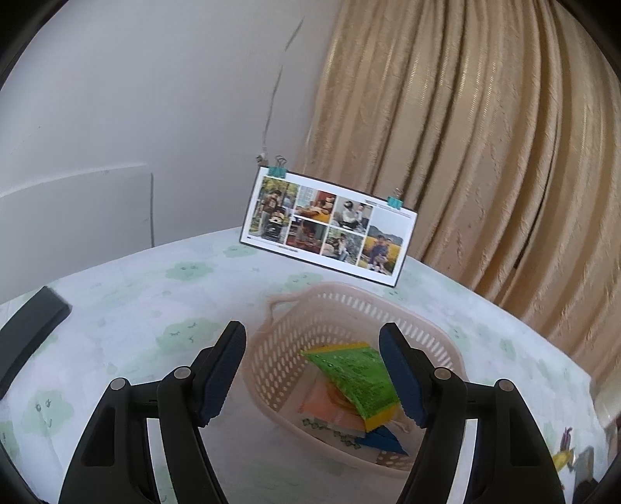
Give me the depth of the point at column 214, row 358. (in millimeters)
The point at column 214, row 358 sits about 79 mm away.

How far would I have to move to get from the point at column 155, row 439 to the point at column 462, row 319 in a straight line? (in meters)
approx 0.479 m

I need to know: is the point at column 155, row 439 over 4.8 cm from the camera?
Yes

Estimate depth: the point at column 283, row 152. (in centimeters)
The camera is 101.0 cm from the point at column 283, row 152.

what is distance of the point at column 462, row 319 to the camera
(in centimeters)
It's roughly 37.2 cm from the lens.

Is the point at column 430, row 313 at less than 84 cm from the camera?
Yes

